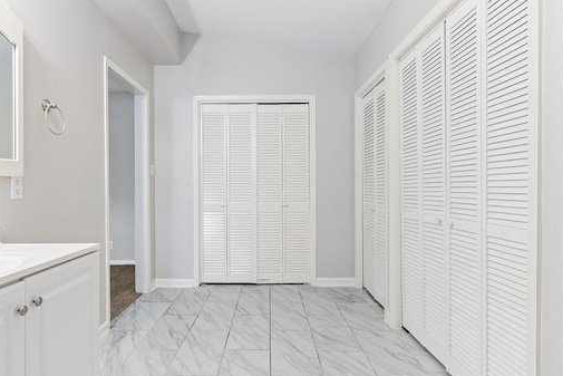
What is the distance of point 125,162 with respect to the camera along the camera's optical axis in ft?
17.8

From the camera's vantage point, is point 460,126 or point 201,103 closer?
point 460,126

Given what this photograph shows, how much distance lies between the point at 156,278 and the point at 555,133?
12.4 ft

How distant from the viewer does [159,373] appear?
2.05 m

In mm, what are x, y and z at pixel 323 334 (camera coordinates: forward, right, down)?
(2704, 318, 1110)

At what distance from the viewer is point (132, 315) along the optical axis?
3.05 metres

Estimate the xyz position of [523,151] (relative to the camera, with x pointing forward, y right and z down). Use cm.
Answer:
(148, 96, -14)

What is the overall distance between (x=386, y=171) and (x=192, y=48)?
2.55m

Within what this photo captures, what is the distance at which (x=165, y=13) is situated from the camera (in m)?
3.37

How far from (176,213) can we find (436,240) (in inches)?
110

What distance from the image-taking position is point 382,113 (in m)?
3.25

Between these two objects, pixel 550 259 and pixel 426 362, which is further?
pixel 426 362

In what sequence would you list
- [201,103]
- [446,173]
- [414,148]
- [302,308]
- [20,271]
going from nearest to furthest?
[20,271], [446,173], [414,148], [302,308], [201,103]

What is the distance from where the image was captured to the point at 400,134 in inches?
110

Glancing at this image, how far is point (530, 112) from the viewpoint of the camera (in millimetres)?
1397

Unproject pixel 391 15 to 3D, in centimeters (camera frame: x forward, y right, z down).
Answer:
(299, 88, -139)

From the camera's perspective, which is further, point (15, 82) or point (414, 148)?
point (414, 148)

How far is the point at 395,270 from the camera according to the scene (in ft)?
9.28

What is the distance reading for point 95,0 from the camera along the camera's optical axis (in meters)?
2.62

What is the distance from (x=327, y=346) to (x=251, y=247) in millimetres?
1821

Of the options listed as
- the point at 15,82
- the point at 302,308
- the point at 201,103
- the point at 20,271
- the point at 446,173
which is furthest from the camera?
the point at 201,103

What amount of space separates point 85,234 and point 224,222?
5.90ft

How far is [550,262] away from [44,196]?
7.90 ft
